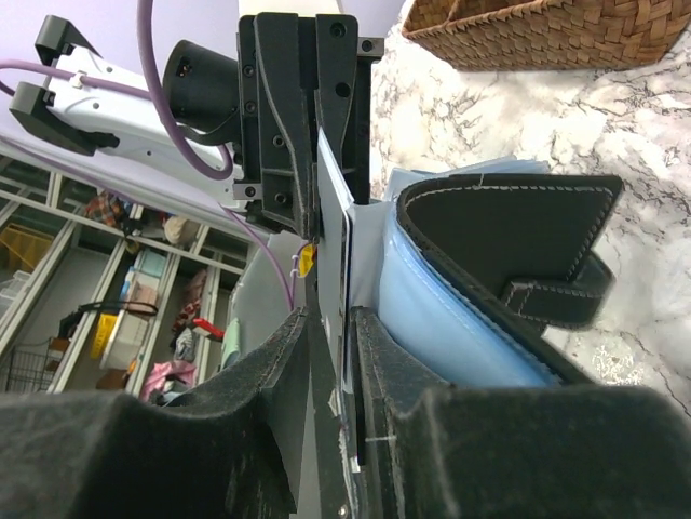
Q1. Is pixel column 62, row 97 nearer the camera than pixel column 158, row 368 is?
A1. yes

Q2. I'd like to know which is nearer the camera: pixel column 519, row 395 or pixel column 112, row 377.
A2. pixel column 519, row 395

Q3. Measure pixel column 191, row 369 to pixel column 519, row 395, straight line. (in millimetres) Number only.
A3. 2496

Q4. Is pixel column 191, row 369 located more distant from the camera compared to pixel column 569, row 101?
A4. yes

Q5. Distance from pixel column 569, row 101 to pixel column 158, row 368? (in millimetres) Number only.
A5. 2363

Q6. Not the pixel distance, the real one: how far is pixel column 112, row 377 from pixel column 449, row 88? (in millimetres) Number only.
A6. 2392

